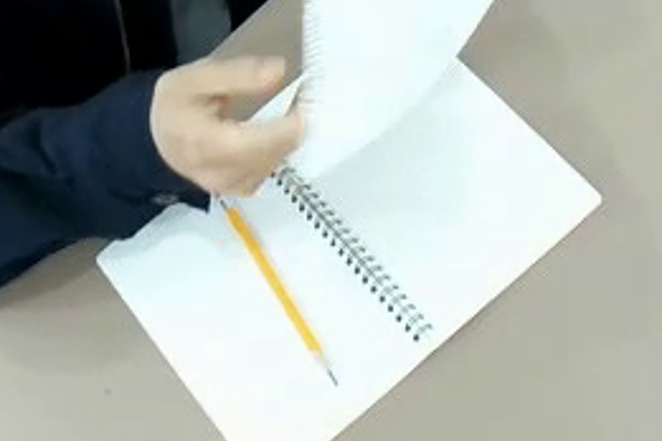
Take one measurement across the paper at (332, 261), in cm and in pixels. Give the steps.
Actual size ≈ 28.2 cm
Endpoints: (181, 375), (522, 119)
Apparent size = √((522 − 181)² + (375 − 119)²) = 426 px
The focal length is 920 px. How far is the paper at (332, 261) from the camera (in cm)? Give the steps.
Distance from the camera = focal length × actual size / apparent size = 920 × 28.2 / 426 = 60.9 cm
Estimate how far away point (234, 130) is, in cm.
50.6
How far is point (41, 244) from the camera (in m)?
0.600
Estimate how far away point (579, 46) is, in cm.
58.5
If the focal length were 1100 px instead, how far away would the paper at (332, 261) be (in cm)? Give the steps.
Distance from the camera = focal length × actual size / apparent size = 1100 × 28.2 / 426 = 72.8 cm
